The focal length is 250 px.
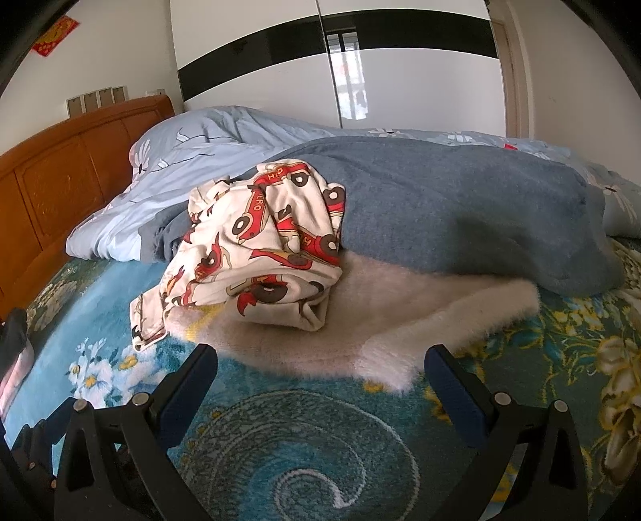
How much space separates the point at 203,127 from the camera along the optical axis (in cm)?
63.3

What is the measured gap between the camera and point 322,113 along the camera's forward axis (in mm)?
1217

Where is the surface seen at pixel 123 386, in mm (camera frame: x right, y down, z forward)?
(-191, 109, 164)

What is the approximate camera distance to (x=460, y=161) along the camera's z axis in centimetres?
23.1

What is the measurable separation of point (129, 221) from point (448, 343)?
0.608 m

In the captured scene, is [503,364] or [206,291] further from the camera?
[206,291]

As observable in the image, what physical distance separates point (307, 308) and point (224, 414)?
3.74 inches

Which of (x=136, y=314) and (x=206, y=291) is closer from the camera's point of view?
(x=206, y=291)

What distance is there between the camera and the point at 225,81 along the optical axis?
44.68 inches

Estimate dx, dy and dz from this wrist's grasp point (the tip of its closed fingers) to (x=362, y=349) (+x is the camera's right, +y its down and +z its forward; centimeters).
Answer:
(2.5, 0.9, 1.5)

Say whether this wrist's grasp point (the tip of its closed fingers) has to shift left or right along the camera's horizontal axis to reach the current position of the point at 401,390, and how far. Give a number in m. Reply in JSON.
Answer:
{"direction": "right", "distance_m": 0.048}

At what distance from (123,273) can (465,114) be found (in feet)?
5.480

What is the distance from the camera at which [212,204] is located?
276 millimetres

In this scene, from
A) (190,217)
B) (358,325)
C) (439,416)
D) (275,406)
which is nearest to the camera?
(439,416)

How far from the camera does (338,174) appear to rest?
0.261 meters

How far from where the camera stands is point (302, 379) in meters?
0.153

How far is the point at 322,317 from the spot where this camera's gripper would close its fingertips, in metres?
0.050

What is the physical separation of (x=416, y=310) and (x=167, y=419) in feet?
0.533

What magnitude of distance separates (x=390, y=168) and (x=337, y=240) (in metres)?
0.113

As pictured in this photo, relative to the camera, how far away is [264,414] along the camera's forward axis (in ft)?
0.447

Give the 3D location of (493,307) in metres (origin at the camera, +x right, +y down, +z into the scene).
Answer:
(0.129, 0.025, 0.148)

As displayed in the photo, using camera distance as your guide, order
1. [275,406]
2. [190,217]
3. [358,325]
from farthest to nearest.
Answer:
[190,217]
[358,325]
[275,406]

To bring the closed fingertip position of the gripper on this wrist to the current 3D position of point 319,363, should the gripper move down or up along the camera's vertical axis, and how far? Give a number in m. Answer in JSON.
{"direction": "down", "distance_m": 0.020}

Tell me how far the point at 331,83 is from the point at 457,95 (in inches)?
28.70

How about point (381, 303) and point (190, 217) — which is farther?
point (190, 217)

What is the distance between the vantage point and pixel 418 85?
995mm

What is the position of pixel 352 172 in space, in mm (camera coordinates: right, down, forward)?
(37, -116, 261)
